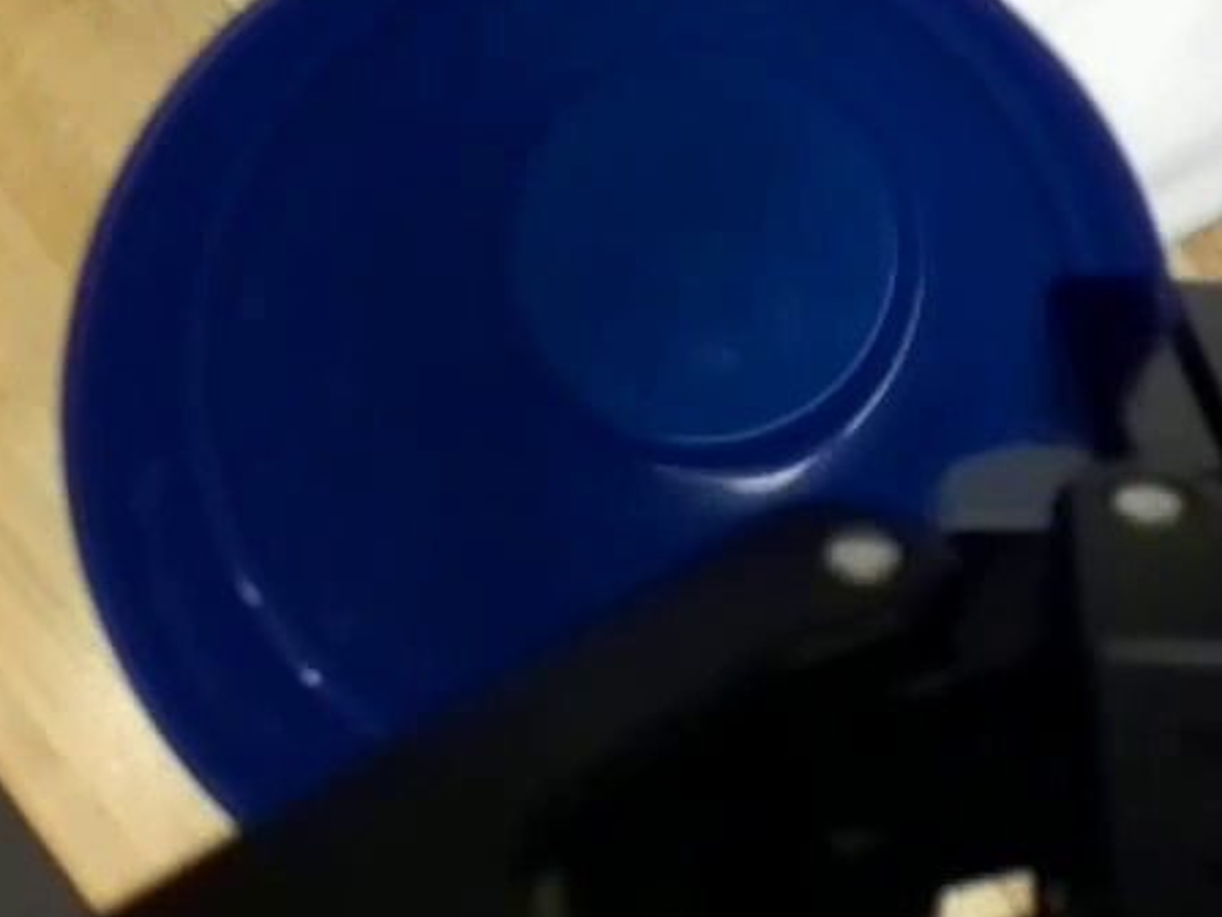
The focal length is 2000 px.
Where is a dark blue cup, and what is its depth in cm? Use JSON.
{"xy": [590, 317], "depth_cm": 21.3}
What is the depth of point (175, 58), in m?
0.517
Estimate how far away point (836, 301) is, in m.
0.210
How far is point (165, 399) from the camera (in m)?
0.184
